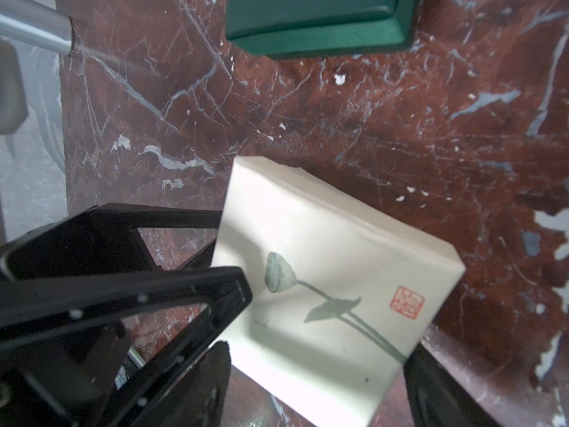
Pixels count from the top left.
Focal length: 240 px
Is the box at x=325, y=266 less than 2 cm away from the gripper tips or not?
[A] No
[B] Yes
[A] No

